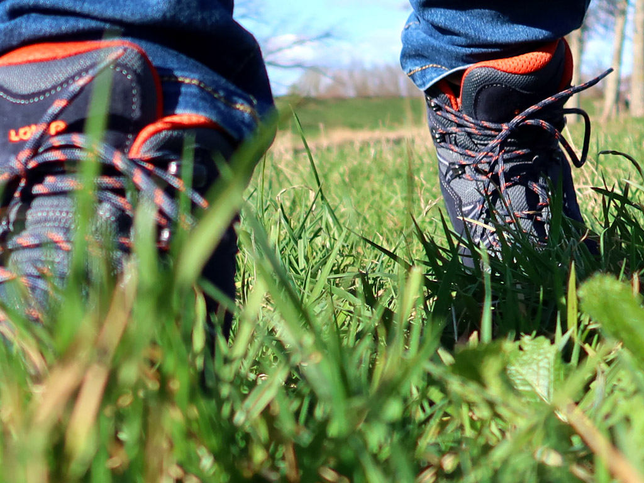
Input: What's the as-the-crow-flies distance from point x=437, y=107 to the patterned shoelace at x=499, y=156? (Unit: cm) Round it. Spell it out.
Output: Nine centimetres
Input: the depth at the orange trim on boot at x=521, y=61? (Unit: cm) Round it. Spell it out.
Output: Seventy-four centimetres
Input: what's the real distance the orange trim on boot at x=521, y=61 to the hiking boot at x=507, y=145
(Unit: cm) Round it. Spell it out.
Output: Seven centimetres
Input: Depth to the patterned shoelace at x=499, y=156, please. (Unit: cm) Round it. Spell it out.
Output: Seventy-six centimetres
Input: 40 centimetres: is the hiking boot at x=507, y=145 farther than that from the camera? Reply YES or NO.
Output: YES
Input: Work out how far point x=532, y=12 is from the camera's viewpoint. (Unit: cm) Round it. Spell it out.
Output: Seventy-six centimetres
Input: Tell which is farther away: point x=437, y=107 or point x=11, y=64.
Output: Point x=437, y=107
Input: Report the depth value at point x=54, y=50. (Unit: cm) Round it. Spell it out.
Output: Fifty-five centimetres
